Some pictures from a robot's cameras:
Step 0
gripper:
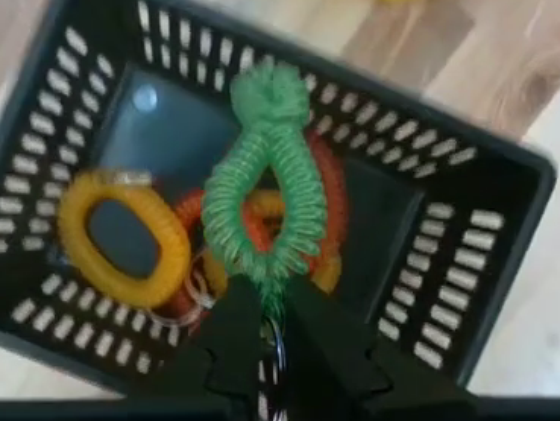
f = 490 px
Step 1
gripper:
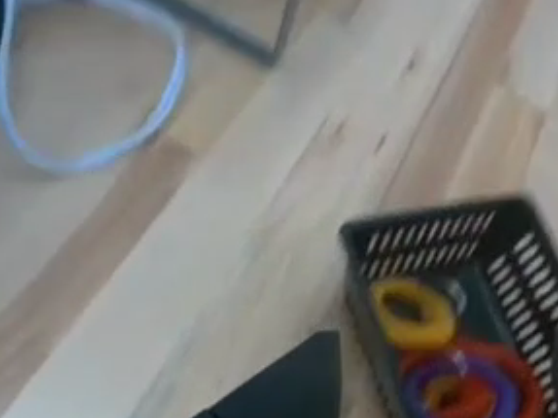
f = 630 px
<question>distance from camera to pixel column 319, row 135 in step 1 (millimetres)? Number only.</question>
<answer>387</answer>
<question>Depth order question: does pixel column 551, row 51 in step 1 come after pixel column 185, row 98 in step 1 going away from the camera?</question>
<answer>yes</answer>
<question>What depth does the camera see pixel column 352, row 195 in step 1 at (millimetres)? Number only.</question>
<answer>367</answer>
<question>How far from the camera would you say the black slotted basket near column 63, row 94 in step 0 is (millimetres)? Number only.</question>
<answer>151</answer>
